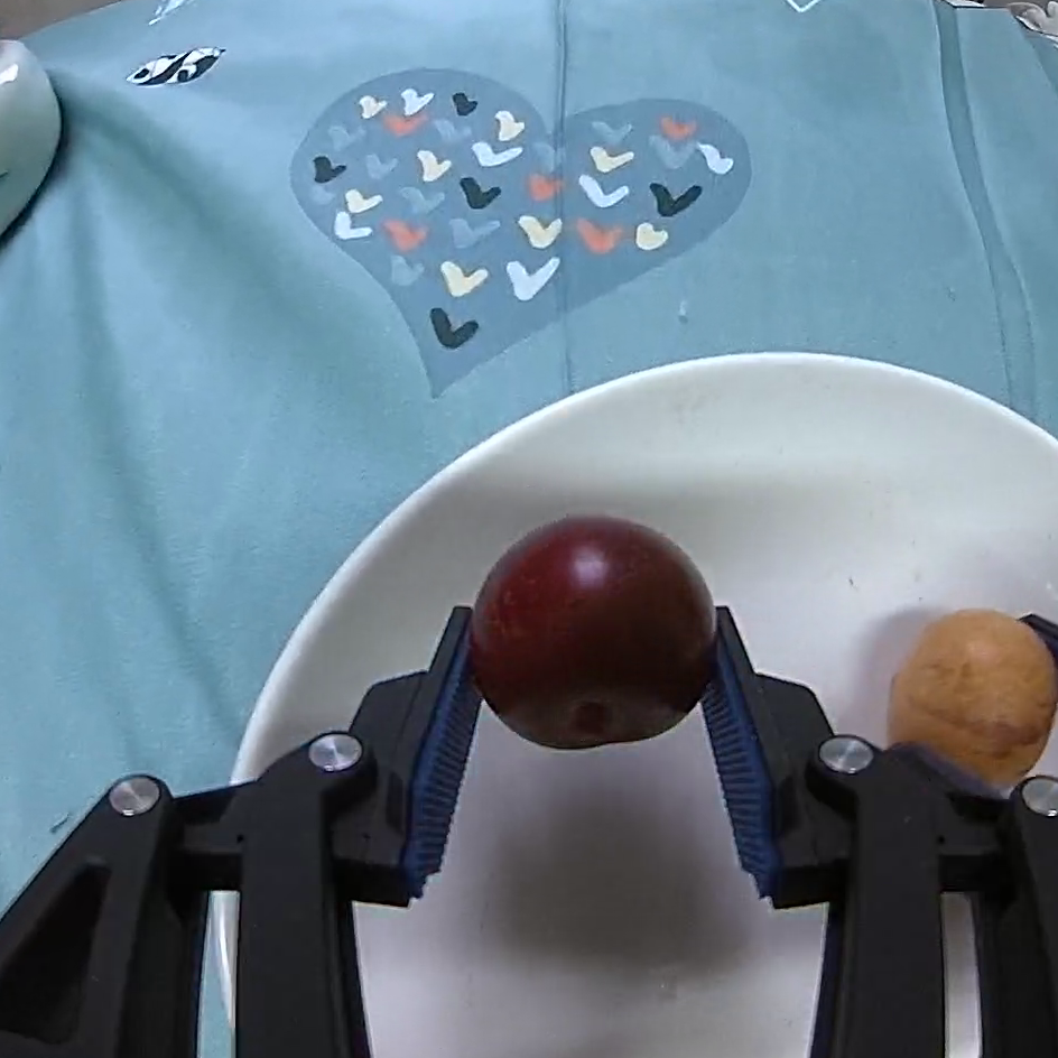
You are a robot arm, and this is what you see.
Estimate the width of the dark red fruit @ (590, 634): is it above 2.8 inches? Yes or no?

no

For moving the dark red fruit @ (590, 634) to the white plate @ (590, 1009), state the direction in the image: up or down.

down

